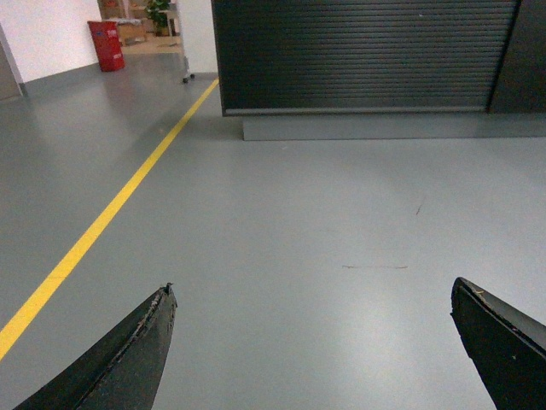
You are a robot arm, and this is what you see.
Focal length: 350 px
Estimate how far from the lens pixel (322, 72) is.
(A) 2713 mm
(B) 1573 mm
B
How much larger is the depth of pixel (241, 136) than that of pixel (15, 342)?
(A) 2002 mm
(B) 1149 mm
B
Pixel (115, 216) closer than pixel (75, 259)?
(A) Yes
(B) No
B
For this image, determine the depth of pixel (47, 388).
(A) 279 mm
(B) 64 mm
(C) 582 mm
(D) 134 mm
B
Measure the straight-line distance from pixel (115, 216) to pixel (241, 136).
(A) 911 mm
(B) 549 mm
A
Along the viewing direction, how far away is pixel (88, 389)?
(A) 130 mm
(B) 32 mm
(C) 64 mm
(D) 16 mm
C
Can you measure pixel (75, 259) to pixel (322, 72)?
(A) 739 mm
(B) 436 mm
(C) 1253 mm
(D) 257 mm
C
